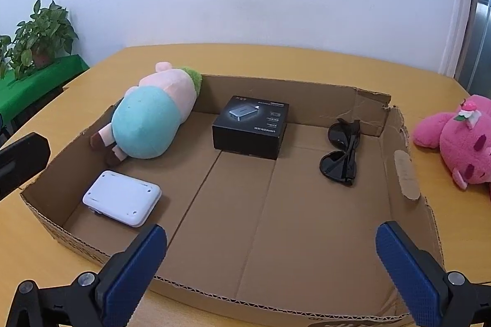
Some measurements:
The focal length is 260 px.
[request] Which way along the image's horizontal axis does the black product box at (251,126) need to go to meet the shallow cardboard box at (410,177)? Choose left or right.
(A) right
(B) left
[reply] (A)
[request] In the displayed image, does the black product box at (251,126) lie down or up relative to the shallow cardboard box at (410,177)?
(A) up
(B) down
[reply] (A)
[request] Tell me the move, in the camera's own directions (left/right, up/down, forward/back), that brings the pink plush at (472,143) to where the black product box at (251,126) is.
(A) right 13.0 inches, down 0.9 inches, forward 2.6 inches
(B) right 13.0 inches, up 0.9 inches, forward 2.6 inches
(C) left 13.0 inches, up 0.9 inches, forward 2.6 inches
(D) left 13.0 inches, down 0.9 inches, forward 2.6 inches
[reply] (C)
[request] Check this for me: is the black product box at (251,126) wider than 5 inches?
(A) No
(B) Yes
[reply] (A)
